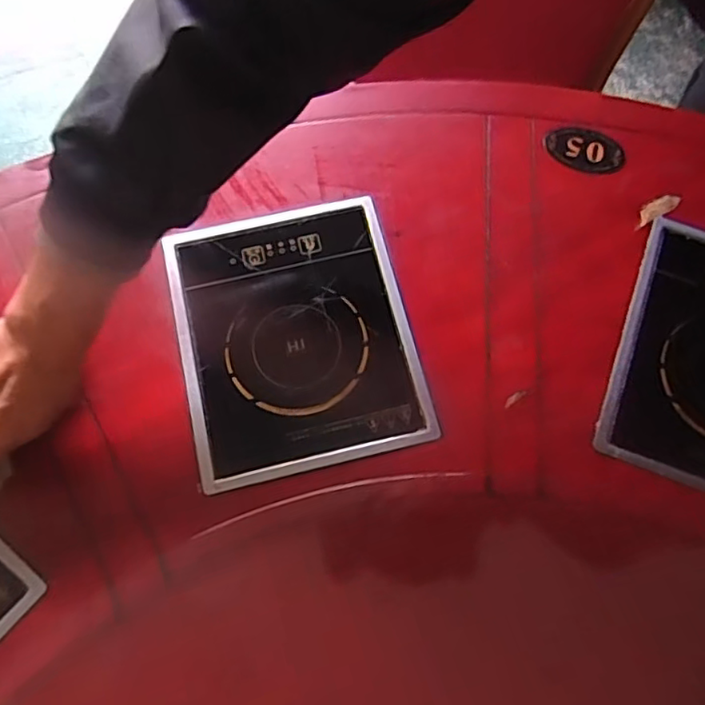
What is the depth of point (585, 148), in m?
0.586
